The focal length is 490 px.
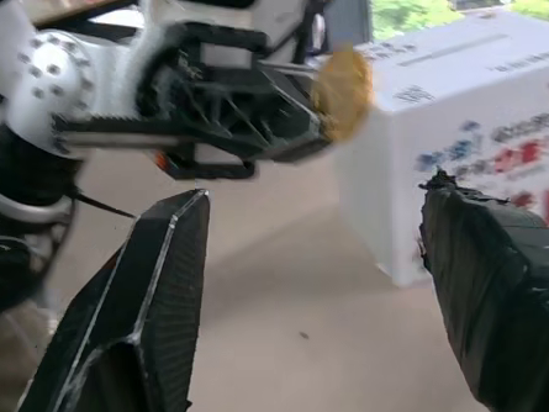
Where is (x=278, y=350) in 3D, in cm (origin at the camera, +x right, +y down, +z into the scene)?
(0.2, 10.0, 34.6)

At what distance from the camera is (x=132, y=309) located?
0.214 ft

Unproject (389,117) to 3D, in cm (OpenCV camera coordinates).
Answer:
(8.1, -6.4, 34.0)

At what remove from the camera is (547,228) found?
74 mm

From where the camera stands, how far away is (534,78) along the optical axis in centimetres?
35.2

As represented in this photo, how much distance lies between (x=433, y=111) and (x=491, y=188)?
89 millimetres

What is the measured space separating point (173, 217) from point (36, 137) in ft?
0.843

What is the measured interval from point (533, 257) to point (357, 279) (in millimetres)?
332

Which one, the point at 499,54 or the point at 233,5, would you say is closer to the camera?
the point at 233,5

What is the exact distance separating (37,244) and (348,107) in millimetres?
281

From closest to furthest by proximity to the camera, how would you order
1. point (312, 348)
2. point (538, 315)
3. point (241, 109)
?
point (538, 315) < point (241, 109) < point (312, 348)

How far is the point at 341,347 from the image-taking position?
13.51 inches

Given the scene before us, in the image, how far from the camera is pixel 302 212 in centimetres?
48.0

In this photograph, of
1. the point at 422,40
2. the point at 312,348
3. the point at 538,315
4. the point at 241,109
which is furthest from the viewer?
the point at 422,40

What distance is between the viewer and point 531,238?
7.3 centimetres

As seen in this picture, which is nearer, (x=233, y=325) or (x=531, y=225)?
(x=531, y=225)

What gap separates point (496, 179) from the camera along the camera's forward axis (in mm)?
383

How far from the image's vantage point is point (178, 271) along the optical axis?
78 millimetres

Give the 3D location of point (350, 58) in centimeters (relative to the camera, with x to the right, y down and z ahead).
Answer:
(2.4, -4.7, 15.0)

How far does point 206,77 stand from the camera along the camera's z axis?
0.649 feet

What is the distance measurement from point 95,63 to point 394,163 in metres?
0.216

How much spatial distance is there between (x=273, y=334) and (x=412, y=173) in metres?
0.158

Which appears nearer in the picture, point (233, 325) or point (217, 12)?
point (217, 12)
